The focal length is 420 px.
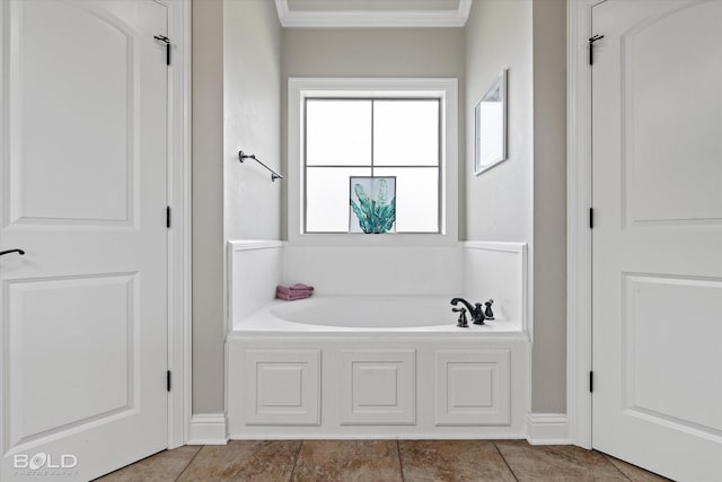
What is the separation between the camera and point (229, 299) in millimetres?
2021

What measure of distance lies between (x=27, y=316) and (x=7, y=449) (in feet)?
1.47

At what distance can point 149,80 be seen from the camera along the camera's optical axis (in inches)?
70.7

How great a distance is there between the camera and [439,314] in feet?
9.25

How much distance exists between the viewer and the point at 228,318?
2.02 meters

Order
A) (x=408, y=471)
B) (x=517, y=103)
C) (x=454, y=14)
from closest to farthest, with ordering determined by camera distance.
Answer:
1. (x=408, y=471)
2. (x=517, y=103)
3. (x=454, y=14)

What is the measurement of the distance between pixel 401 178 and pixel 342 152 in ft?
1.67

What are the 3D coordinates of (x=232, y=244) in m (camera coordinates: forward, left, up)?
(2.04, 0.62, -0.02)

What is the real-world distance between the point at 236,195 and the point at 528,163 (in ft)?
4.75

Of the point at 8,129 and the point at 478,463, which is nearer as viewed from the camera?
the point at 8,129

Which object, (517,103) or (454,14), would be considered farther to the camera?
(454,14)

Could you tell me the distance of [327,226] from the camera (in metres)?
3.35

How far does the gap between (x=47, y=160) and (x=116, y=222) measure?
0.32 meters

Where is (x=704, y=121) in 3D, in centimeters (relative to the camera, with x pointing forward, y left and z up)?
(153, -124, 43)

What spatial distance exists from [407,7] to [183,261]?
2367 millimetres

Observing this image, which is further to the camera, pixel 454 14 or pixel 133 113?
pixel 454 14

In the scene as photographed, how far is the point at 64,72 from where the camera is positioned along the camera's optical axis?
154cm

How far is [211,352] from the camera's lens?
196 cm

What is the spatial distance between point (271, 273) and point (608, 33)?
223cm

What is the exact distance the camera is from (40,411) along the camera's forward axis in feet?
4.92

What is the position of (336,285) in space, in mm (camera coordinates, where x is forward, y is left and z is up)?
(3129, 179, -325)

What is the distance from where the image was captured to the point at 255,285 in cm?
245

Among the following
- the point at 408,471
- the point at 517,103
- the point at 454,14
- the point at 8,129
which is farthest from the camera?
the point at 454,14
